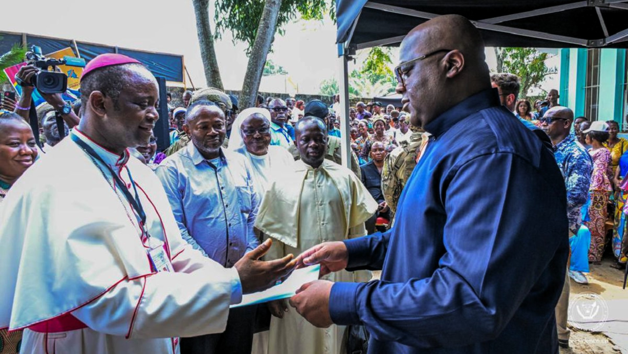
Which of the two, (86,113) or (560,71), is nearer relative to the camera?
(86,113)

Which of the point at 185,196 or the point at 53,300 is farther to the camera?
the point at 185,196

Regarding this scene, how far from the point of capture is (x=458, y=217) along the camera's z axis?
127 cm

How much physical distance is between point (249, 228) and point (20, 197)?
6.87ft

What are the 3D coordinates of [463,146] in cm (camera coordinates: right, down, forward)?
(46, -9, 134)

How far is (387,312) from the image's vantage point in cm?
134

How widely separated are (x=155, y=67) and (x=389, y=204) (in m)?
11.4

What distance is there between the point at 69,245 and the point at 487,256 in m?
1.38

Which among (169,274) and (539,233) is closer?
(539,233)

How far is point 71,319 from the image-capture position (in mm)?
1686

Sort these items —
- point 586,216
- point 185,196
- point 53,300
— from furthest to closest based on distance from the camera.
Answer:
point 586,216
point 185,196
point 53,300

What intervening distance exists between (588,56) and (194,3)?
10.3m

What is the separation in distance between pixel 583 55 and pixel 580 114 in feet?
5.35

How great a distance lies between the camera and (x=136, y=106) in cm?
190

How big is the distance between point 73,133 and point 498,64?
55.5 ft

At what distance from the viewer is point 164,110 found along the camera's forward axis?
20.5ft

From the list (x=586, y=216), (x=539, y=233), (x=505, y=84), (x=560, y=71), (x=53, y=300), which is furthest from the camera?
(x=560, y=71)

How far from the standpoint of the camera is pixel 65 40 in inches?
470

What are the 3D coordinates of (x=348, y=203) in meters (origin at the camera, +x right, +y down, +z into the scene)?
(0.29, 0.22, 3.62)

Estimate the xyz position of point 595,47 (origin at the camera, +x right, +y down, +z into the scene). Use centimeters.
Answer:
(290, -134, 450)

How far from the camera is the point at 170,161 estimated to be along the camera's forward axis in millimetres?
3420

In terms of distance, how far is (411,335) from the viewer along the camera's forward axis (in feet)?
4.33

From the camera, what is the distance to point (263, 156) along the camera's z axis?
454cm
